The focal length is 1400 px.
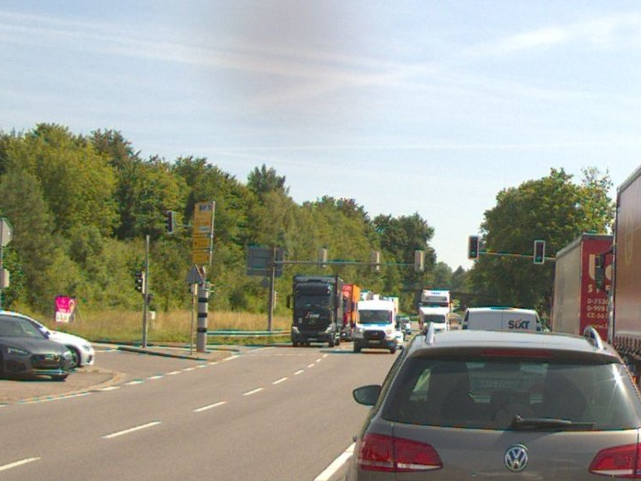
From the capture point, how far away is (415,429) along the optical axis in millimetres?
6661

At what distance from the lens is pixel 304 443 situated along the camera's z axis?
18.1 metres

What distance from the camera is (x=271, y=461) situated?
15.7m

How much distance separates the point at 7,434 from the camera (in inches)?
774

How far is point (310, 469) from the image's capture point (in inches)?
582

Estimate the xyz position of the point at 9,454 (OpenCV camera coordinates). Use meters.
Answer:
(-3.60, 2.40, 17.06)

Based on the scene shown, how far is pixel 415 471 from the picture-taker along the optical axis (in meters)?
6.61

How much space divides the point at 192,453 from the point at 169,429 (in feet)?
14.5

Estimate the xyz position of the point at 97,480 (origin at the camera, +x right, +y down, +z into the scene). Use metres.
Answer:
(-2.17, 2.25, 14.17)

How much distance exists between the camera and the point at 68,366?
117ft

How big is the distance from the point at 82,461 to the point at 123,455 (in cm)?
68

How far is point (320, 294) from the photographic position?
265 ft

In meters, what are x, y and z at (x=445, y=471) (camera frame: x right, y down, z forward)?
(0.58, 1.02, 6.51)

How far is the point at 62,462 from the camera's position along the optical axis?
1618 centimetres
